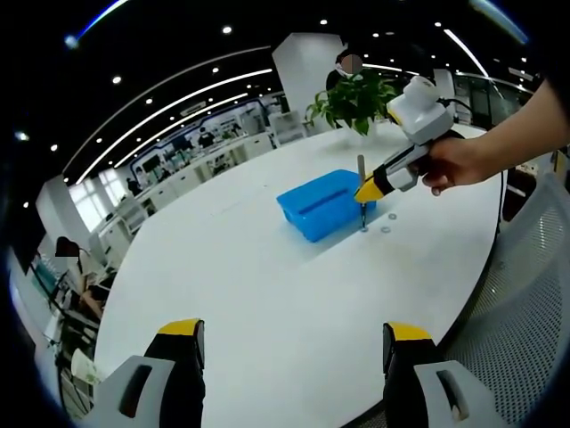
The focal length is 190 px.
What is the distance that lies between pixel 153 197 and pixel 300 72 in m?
3.079

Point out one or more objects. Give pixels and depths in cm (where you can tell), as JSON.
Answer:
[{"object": "mesh chair", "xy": [525, 322]}, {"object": "potted plant", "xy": [356, 99], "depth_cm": 50.2}]

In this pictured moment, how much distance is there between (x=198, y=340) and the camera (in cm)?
7.9

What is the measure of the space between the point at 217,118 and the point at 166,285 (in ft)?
17.391

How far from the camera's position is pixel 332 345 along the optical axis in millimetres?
173

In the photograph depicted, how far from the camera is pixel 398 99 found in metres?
0.158

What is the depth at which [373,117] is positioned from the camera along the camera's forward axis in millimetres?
569

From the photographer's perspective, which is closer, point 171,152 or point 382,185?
point 382,185

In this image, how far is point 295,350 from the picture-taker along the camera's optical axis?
0.179 m

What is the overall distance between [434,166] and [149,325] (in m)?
0.540

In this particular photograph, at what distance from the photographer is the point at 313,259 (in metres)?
0.284

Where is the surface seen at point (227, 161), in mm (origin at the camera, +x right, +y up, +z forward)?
(-1623, 1652, 4033)

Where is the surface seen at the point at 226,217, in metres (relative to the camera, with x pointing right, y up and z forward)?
(-0.192, 0.040, 0.496)

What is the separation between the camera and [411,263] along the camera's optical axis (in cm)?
22.1

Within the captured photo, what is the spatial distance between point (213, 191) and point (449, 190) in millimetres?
838

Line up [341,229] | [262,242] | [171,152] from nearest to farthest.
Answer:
[341,229], [262,242], [171,152]

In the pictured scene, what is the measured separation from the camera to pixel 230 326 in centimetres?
22.3

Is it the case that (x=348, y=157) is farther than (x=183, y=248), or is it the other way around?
(x=348, y=157)
